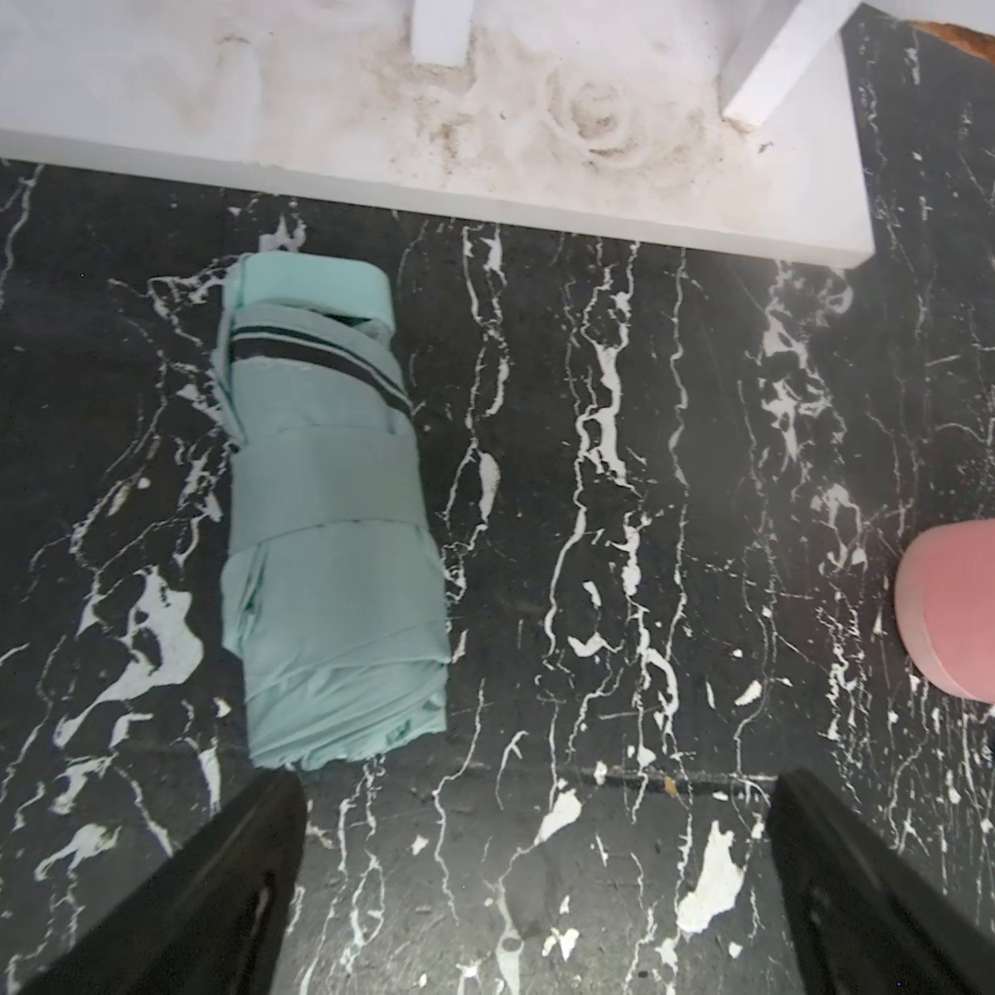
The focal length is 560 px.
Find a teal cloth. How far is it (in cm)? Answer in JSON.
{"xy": [334, 609], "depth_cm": 15.8}
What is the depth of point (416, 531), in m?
0.181
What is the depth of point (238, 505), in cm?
17.2
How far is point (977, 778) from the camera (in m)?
0.276
